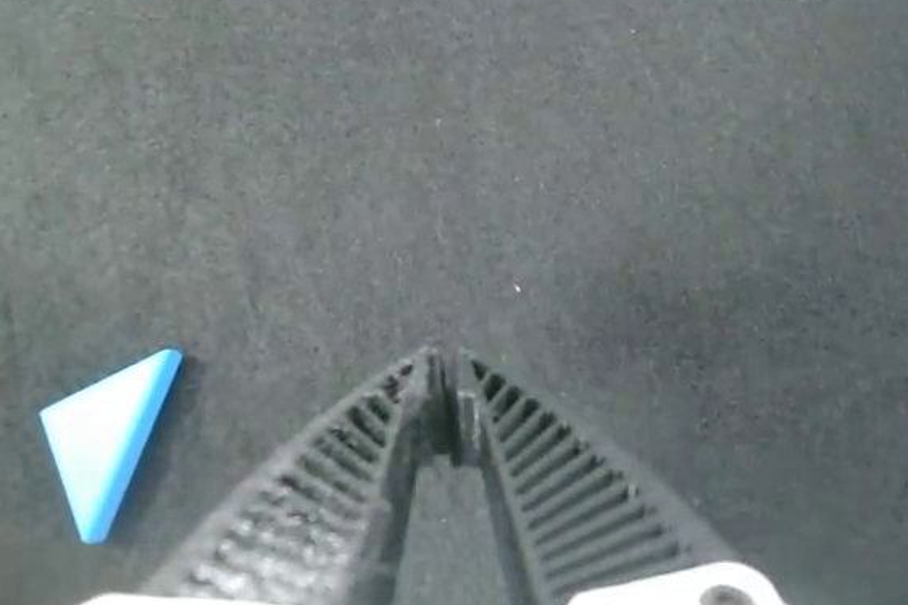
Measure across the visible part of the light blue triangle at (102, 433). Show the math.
Physical span ≈ 2.6 cm
Opposite edges: (43, 409), (143, 451)
Apparent span = √((143 − 43)² + (451 − 409)²) = 108 px
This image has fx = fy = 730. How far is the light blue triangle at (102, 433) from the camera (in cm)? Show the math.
Depth = focal length × physical span ÷ apparent span = 730 × 2.6 ÷ 108 = 17.6 cm
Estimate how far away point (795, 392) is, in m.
0.17
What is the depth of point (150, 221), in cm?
19.3
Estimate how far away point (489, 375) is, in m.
0.12
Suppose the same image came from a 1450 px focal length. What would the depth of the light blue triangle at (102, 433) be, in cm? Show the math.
Depth = focal length × physical span ÷ apparent span = 1450 × 2.6 ÷ 108 = 34.9 cm
